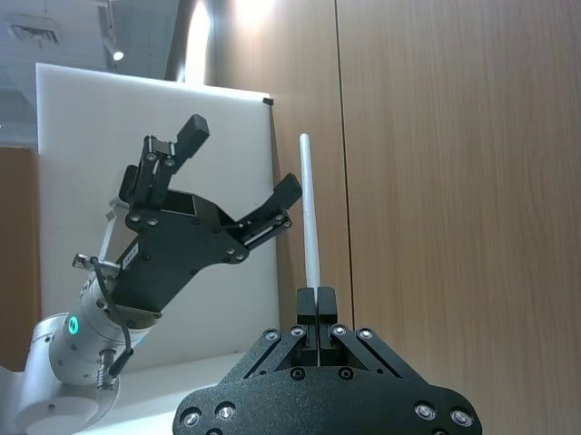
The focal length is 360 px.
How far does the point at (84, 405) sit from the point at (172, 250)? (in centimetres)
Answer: 16.7cm
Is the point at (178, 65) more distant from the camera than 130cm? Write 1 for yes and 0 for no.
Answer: 1
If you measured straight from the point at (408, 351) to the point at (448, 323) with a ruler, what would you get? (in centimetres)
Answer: 9.5cm
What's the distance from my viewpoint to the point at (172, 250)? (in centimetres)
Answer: 23.4cm
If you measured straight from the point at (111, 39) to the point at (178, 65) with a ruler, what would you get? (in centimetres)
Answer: 56.9cm
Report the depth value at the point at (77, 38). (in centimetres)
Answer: 271.2cm
